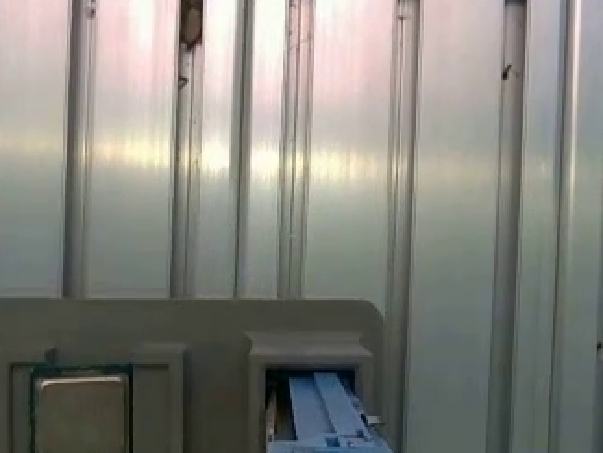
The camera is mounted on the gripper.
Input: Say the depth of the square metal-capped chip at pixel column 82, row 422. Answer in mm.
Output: 248
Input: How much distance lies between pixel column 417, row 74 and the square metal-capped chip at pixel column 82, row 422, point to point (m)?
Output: 0.174
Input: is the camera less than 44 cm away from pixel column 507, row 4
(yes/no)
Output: Yes
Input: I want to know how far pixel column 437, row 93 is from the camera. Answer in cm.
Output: 27.6
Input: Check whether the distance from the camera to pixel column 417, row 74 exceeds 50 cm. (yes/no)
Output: No
